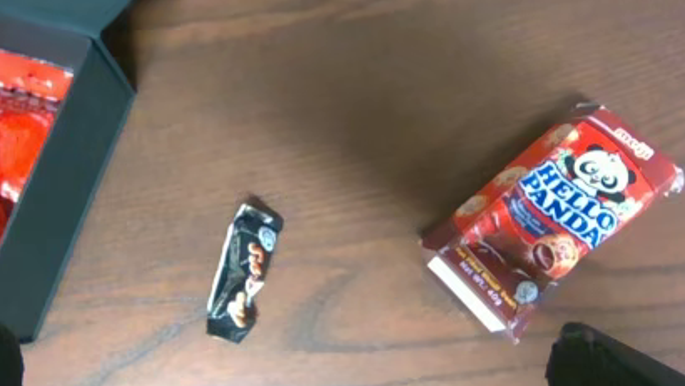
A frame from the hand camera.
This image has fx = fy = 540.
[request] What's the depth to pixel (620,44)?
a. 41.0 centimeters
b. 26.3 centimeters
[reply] a
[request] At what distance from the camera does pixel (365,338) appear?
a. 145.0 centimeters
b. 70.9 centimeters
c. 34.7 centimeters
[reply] c
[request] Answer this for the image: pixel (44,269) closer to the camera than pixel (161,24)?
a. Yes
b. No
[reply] a
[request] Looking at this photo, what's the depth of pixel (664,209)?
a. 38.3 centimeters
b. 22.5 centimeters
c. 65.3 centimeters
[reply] a
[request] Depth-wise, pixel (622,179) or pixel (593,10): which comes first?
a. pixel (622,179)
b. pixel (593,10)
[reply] a
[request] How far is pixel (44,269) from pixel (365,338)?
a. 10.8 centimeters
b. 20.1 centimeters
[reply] b
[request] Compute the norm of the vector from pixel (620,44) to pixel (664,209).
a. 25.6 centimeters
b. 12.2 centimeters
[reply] b
